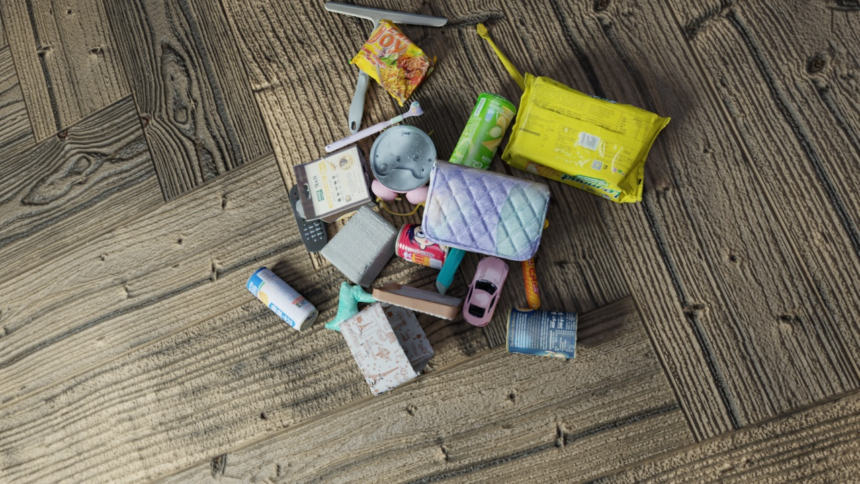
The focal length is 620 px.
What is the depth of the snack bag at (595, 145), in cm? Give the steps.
Edge pixels: (516, 116), (646, 159)
True size ≈ 22.6 cm
Size in pixels = √((646 - 516)² + (159 - 116)²) = 137 px
Depth = focal length · true size / size in pixels = 620 · 22.6 / 137 = 102.3 cm
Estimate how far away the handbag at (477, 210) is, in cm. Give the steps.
Edge pixels: (426, 200), (544, 225)
True size ≈ 19.3 cm
Size in pixels = √((544 - 426)² + (225 - 200)²) = 121 px
Depth = focal length · true size / size in pixels = 620 · 19.3 / 121 = 98.9 cm
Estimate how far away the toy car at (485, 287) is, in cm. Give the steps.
Edge pixels: (496, 257), (473, 325)
True size ≈ 12.3 cm
Size in pixels = √((496 - 473)² + (325 - 257)²) = 72 px
Depth = focal length · true size / size in pixels = 620 · 12.3 / 72 = 105.9 cm
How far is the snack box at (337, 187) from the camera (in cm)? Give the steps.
Edge pixels: (299, 199), (368, 174)
True size ≈ 13.3 cm
Size in pixels = √((368 - 299)² + (199 - 174)²) = 73 px
Depth = focal length · true size / size in pixels = 620 · 13.3 / 73 = 113.0 cm
